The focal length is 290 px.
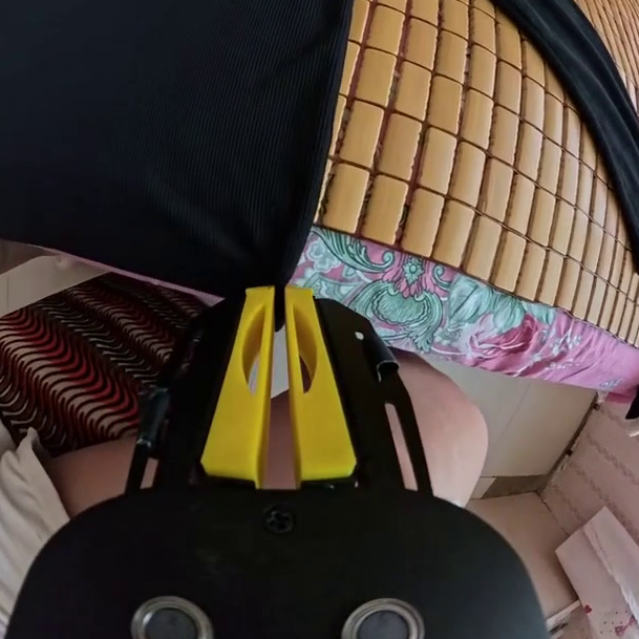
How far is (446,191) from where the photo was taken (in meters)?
0.191

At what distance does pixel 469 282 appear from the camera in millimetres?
218

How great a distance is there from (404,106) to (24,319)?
1.768 ft

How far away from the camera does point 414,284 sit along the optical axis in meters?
0.217

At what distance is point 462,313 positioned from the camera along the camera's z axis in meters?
0.231

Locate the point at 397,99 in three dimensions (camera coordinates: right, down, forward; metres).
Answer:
(0.060, -0.151, 0.168)

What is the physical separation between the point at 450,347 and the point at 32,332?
0.529 meters

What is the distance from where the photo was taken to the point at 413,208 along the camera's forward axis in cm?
19.3

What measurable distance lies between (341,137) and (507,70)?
16.8 cm

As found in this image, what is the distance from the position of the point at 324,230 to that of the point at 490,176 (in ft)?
0.453

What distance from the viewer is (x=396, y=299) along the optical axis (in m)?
0.222

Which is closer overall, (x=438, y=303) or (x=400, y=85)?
(x=400, y=85)

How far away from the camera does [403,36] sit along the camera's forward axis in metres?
0.153

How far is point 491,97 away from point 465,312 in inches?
6.94

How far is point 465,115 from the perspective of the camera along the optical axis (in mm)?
175

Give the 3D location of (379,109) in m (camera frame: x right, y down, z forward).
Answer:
(0.046, -0.142, 0.169)

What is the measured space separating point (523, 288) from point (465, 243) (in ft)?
0.236

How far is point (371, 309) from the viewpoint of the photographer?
0.225m

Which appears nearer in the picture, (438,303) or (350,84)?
(350,84)

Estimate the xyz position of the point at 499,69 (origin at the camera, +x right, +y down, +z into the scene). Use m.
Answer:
(0.160, -0.196, 0.163)
